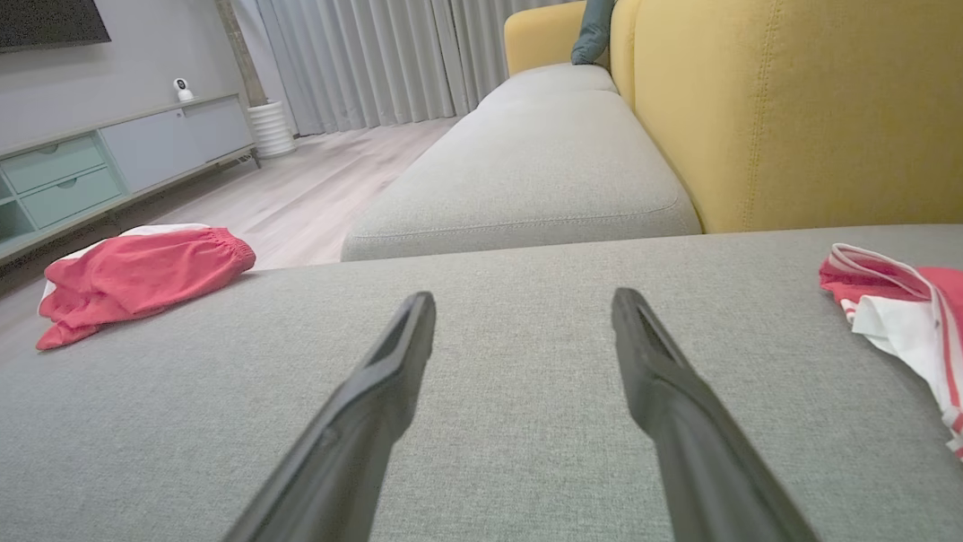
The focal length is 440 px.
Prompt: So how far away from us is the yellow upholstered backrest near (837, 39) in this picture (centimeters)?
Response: about 43.1 cm

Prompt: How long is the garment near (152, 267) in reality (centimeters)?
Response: about 23.2 cm

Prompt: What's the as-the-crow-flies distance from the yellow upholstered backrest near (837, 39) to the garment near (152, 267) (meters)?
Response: about 0.750 m

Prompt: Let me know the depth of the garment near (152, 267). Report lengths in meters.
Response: about 0.467 m

